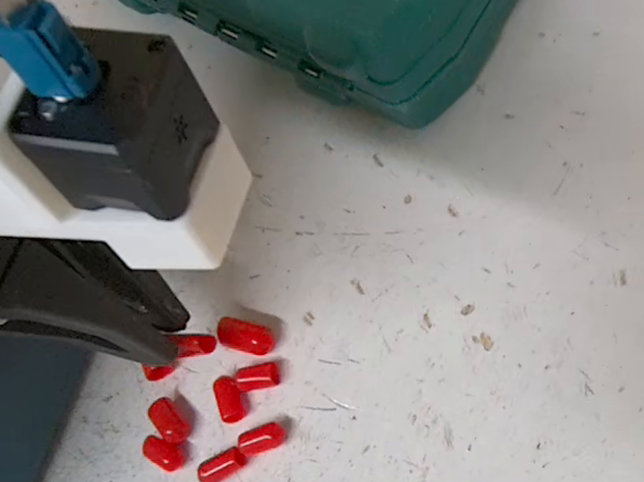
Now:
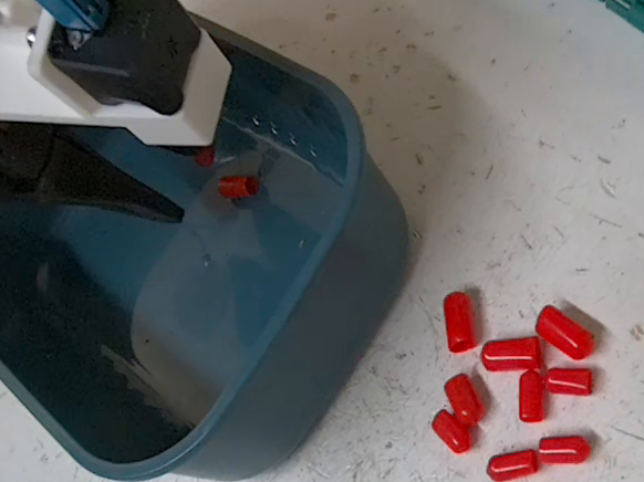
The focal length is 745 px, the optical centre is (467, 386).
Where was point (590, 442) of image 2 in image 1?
[284, 425]
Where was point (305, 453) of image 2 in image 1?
out of view
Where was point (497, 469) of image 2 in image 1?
[206, 473]
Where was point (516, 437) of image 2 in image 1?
[221, 440]
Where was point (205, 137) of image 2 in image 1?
moved
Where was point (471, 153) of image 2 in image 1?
hidden
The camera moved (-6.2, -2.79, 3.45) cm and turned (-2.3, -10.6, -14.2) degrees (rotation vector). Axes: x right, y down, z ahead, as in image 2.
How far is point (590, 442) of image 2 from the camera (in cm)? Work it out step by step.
Match in image 1: (284, 425)
Lens distortion: small
Without the rotation = (284, 425) rotated by (2.3, 10.6, 14.2) degrees = (424, 367)
Disparity in x = 424 - 590 = -166 px
Pixels from centre = 424 - 467 = -43 px
Depth = (focal length * move right - pixels from centre * move ahead) / disparity = (745 * (-6.2) - (-43) * 3.45) / (-166) = (-4619 - (-148.35)) / (-166) = -4470.65 / (-166) = 26.9 cm
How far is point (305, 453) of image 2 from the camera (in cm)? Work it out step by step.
Match in image 1: out of view, so can't triangulate
Estimated depth: about 31.6 cm
